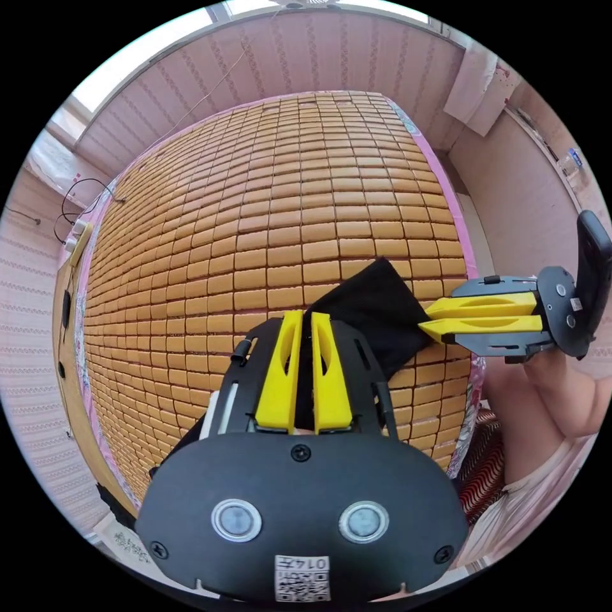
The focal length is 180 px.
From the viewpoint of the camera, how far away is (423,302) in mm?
157

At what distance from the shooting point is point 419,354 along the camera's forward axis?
15.5 cm

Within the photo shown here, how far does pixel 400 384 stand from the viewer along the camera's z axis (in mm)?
158

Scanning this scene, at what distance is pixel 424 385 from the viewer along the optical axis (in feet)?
0.505

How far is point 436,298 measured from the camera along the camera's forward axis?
0.157 m

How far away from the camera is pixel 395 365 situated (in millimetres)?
159
